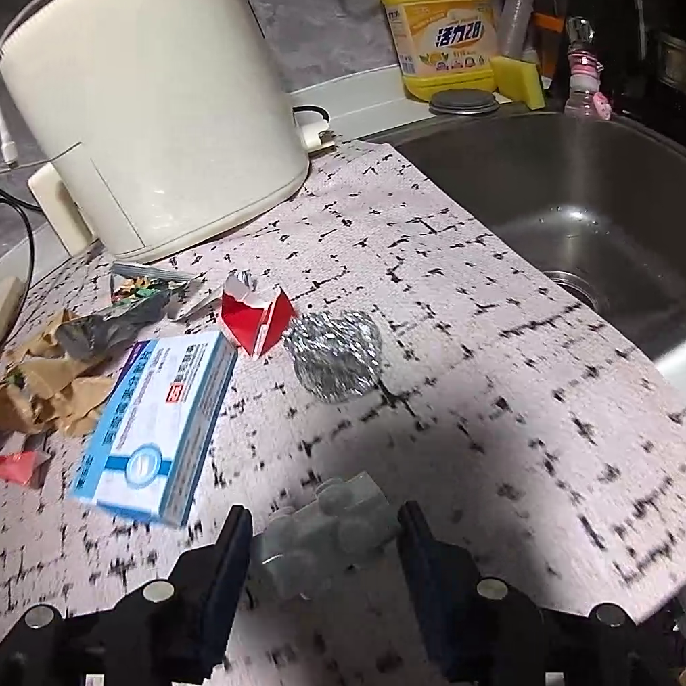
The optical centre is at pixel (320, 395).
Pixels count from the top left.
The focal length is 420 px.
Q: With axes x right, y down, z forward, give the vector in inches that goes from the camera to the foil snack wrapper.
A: 0.2, -1.0, 7.6
